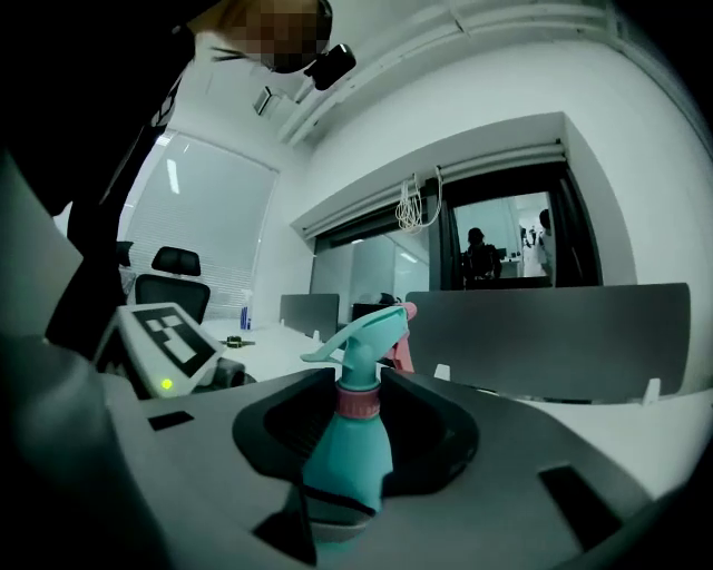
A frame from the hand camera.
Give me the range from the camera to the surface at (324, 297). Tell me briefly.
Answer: Around 838 millimetres.
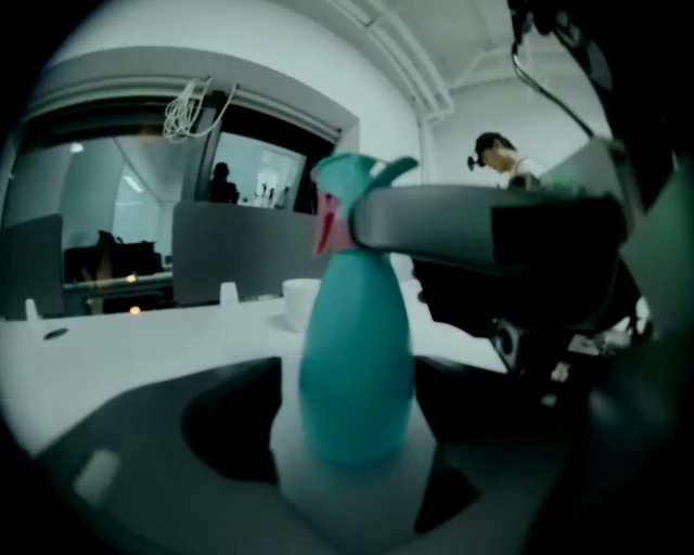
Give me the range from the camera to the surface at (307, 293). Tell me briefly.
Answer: Around 234 millimetres.
